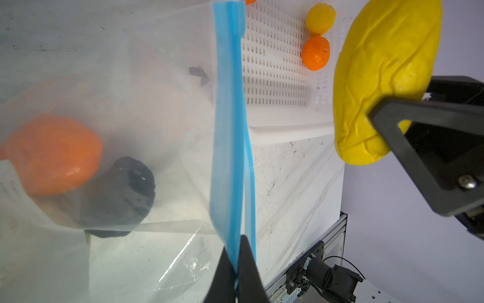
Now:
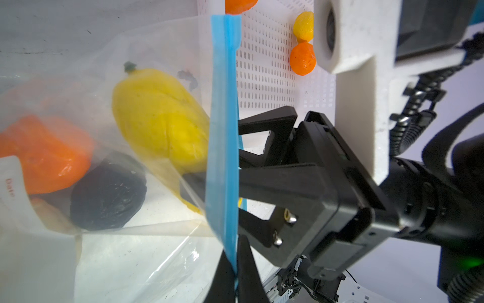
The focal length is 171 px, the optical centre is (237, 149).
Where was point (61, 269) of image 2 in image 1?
[78, 263]
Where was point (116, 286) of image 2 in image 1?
[129, 280]
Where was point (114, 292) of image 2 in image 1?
[128, 286]
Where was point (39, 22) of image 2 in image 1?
[54, 19]
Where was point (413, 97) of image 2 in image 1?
moved
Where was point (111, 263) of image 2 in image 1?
[125, 258]
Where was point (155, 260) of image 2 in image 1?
[167, 256]
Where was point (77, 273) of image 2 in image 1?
[93, 267]
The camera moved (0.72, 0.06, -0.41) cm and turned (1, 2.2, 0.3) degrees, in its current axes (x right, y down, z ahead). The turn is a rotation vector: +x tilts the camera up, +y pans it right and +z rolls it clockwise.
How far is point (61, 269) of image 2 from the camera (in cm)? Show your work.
Match in image 1: (78, 263)
Lens distortion: small, but non-square pixels can throw off triangulation
Depth ≈ 18.0 cm
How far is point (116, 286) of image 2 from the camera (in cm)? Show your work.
Match in image 1: (129, 280)
Lens distortion: small, but non-square pixels can throw off triangulation
Depth ≈ 21.5 cm
